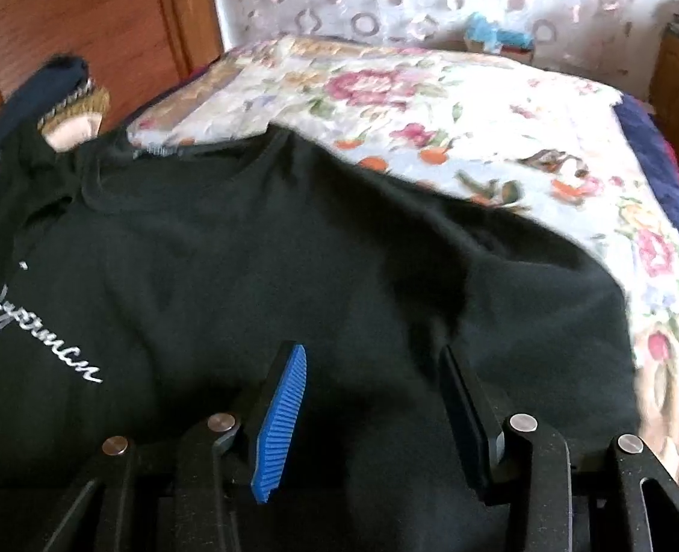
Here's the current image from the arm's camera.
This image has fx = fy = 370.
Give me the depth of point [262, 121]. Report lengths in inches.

Roughly 34.5 in.

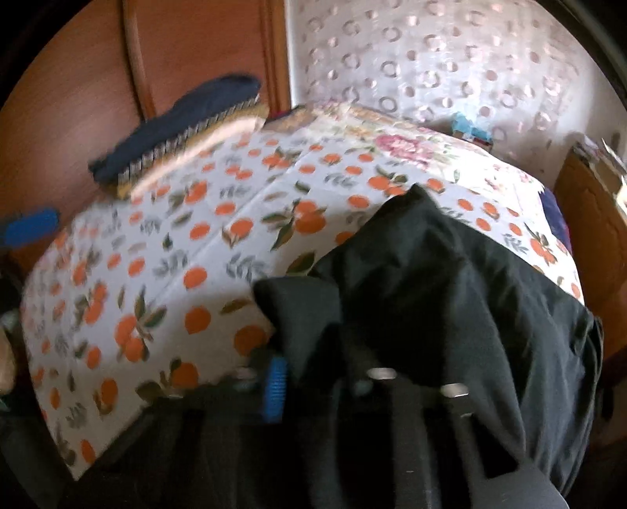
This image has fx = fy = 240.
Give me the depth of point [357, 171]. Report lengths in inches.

Roughly 9.6 in.

